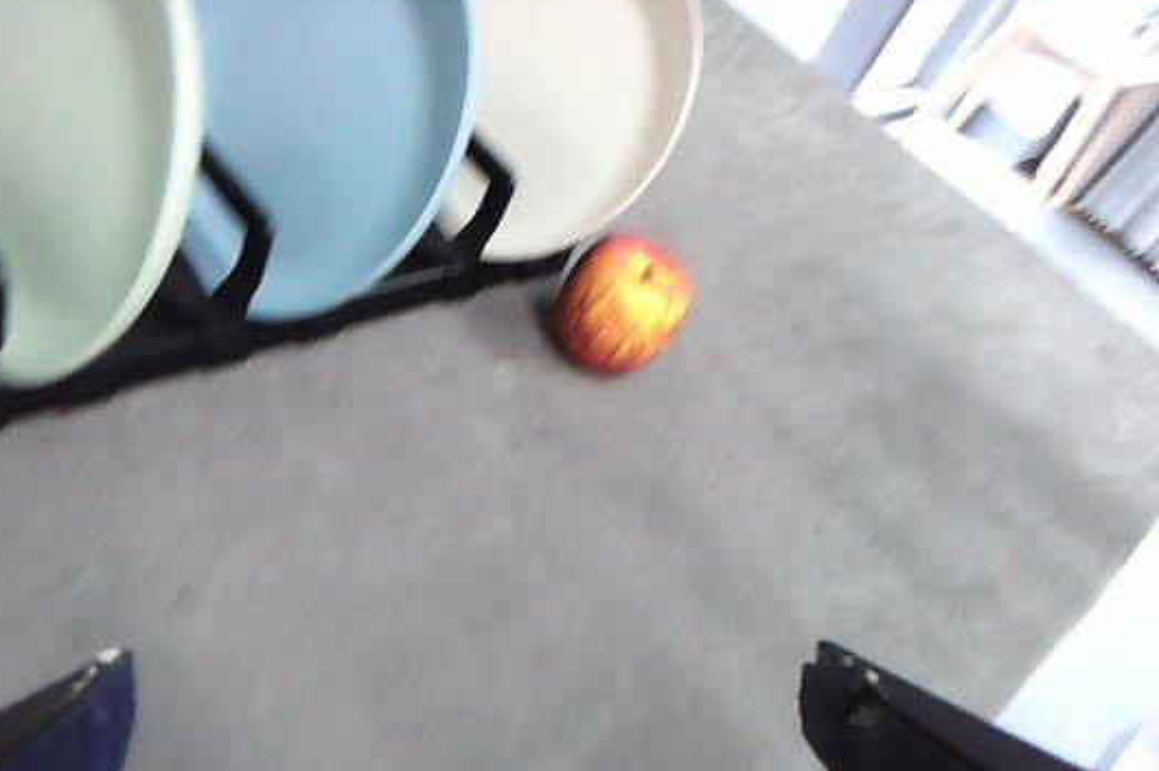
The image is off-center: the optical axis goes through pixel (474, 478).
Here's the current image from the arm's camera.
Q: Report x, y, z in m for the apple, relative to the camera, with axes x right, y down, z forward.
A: (0.081, -0.098, 0.532)
